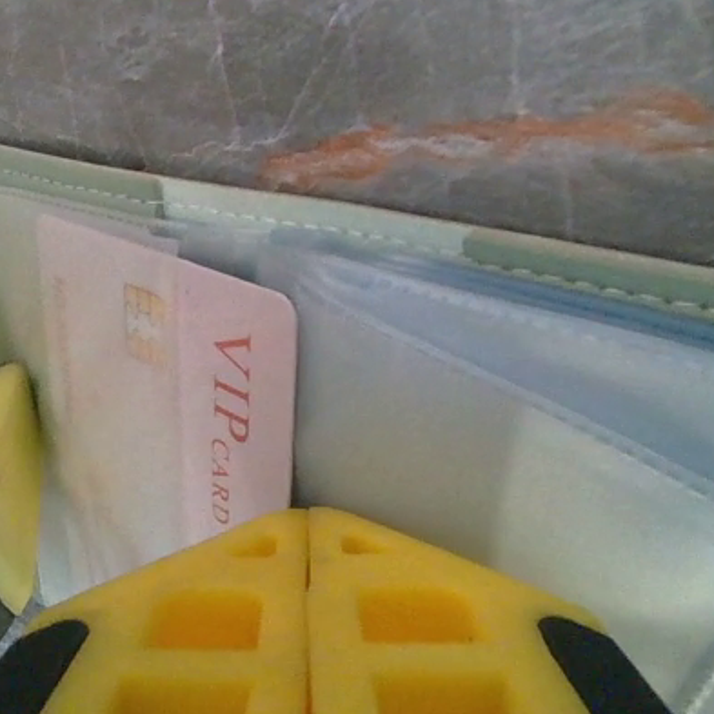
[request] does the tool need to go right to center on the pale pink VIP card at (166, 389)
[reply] No
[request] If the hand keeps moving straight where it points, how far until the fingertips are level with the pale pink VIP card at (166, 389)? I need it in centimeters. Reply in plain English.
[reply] Depth-wise, along the approach, the pale pink VIP card at (166, 389) lies in front of the fingers by 2.1 centimeters.
